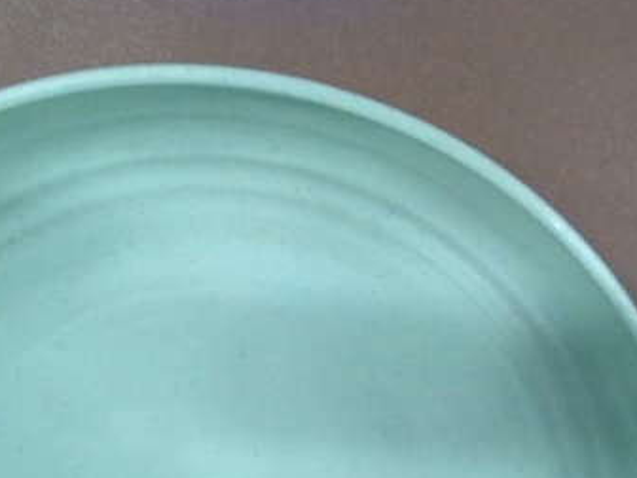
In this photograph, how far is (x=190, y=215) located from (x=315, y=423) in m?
0.05

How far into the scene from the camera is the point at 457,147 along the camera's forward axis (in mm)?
126

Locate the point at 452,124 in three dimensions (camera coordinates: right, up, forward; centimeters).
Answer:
(2.8, 2.4, 15.4)

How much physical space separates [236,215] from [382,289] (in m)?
0.03

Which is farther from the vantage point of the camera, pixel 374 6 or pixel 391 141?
pixel 374 6

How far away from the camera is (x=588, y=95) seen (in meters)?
0.15

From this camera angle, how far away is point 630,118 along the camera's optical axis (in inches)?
6.05

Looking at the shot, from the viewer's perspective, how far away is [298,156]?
0.14 m

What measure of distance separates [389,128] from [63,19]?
72 millimetres

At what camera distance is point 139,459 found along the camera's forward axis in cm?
15.2

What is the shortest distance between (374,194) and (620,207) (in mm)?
55

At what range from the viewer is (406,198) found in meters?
0.14

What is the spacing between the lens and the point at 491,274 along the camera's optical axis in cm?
14.1

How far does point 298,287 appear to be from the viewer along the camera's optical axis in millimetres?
150

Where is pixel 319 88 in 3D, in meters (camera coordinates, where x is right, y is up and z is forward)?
(0.000, 0.025, 0.125)

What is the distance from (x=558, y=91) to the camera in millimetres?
154

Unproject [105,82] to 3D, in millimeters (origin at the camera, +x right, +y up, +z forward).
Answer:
(-35, 25, 127)

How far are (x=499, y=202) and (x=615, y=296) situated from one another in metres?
0.03
